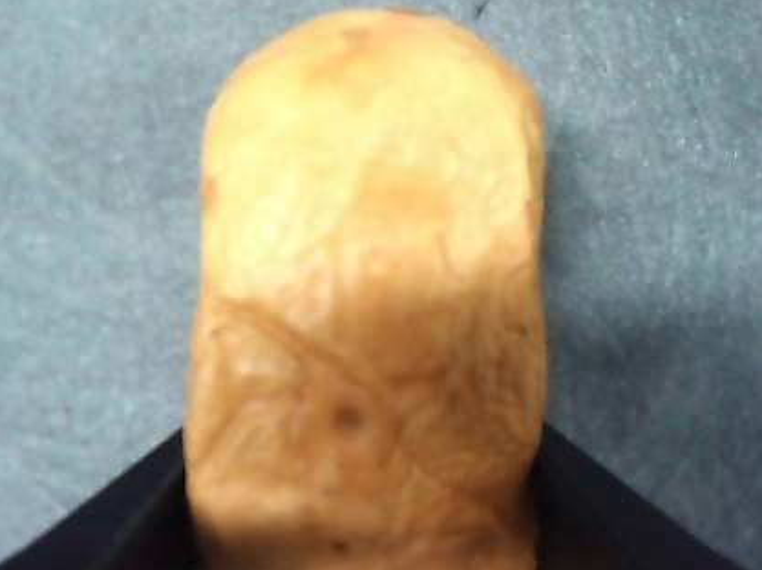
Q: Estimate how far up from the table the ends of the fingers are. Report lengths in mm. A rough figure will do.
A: ~23 mm.
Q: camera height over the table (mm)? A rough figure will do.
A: ~146 mm.
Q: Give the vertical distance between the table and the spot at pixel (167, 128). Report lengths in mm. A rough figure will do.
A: ~0 mm.
